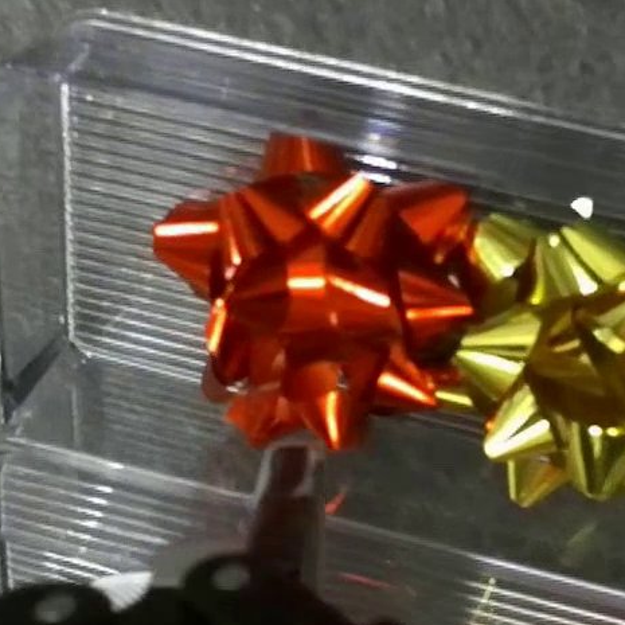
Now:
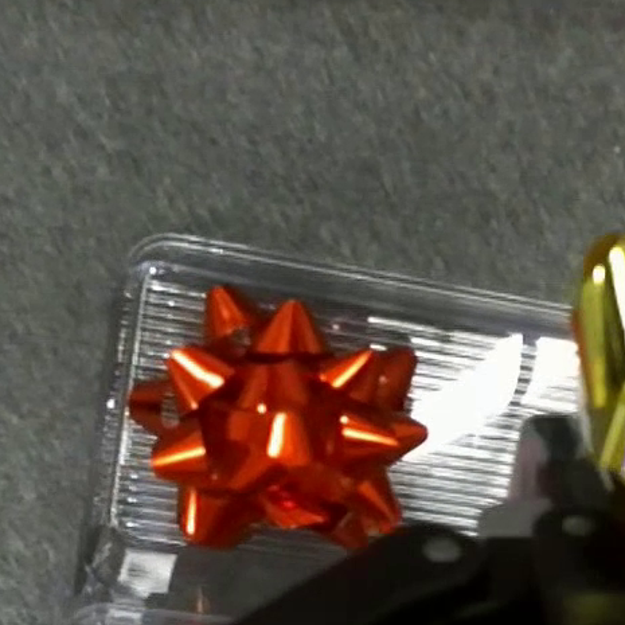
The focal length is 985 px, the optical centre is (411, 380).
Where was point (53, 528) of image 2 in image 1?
[26, 296]
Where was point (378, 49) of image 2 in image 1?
out of view
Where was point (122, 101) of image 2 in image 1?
out of view
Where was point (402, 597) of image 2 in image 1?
on the gripper
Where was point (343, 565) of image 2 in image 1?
on the gripper
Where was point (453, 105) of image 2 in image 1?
out of view
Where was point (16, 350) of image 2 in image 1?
out of view
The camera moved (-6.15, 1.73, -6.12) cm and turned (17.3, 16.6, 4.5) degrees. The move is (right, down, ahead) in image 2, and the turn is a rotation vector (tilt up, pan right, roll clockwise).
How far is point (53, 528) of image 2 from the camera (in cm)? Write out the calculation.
Match in image 1: (26, 296)
Lens distortion: small
Without the rotation = (26, 296) rotated by (-17.3, -16.6, -4.5) degrees = (-370, 662)
Parallax in x = -370 − 53 = -423 px
Pixels from centre = -370 − 411 = -781 px
Depth = (focal length × move right − pixels from centre × move ahead) / parallax = (985 × (-6.15) − (-781) × (-6.12)) / (-423) = (-6057.75 − 4779.72) / (-423) = -10837.47 / (-423) = 25.6 cm
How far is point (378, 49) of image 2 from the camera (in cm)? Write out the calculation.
Match in image 1: out of view, so can't triangulate
Depth ≈ 23.7 cm
